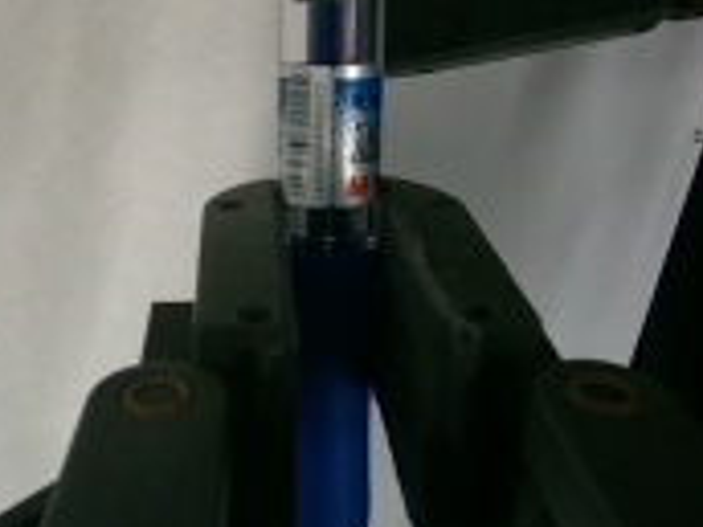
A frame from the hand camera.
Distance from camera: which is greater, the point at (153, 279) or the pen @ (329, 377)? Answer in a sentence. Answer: Given the point at (153, 279) and the pen @ (329, 377), the farther one from the lens is the point at (153, 279).
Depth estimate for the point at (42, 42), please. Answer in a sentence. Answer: The range from the camera to the point at (42, 42) is 0.151 m.
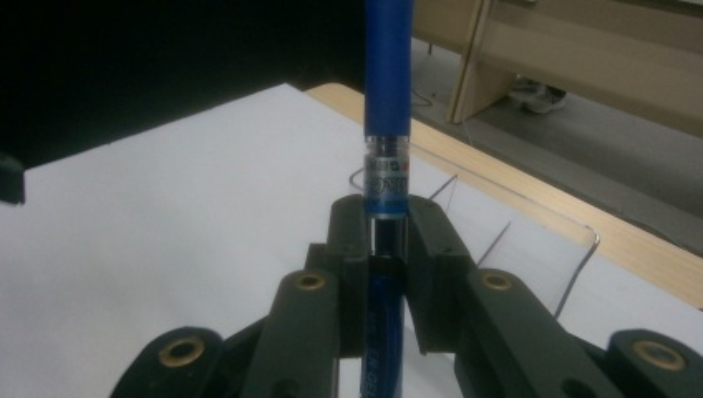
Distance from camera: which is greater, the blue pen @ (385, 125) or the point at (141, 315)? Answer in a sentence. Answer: Given the blue pen @ (385, 125) and the point at (141, 315), the farther one from the lens is the point at (141, 315).
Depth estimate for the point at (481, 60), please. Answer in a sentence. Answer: The range from the camera to the point at (481, 60) is 1.563 m.
